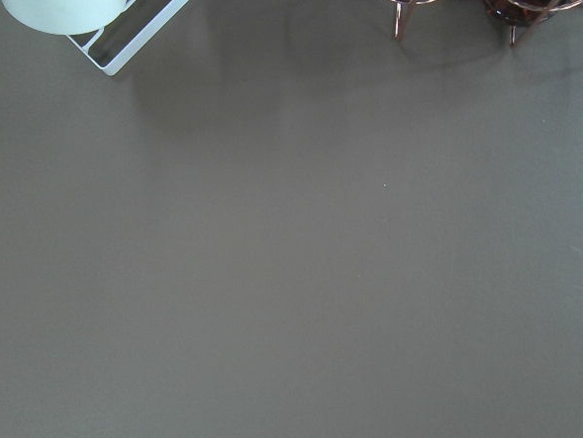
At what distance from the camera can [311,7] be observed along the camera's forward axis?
37.4cm

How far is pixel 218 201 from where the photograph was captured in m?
0.367

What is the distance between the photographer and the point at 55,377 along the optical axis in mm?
364

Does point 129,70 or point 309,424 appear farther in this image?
point 129,70

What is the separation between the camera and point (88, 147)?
377 millimetres

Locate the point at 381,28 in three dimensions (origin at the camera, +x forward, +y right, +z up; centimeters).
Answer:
(36.9, 7.2, 15.2)

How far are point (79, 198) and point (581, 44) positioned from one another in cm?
41.6

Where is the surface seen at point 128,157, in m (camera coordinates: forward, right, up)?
(0.374, -0.132, 0.050)

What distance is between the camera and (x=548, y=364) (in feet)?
1.118

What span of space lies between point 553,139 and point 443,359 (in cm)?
18.9

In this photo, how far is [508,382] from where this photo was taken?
0.342 meters

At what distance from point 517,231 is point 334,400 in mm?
190

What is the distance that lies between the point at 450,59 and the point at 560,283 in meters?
0.192

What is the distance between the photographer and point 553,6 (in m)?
0.305

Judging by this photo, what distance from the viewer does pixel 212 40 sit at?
1.238 ft

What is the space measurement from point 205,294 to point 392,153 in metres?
0.184

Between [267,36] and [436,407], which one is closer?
[436,407]

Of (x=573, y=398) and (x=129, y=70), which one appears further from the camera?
(x=129, y=70)

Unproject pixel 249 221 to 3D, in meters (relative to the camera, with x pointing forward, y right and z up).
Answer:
(0.364, -0.033, -0.002)

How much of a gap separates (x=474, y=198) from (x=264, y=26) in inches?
8.50

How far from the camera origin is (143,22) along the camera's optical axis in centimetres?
37.4
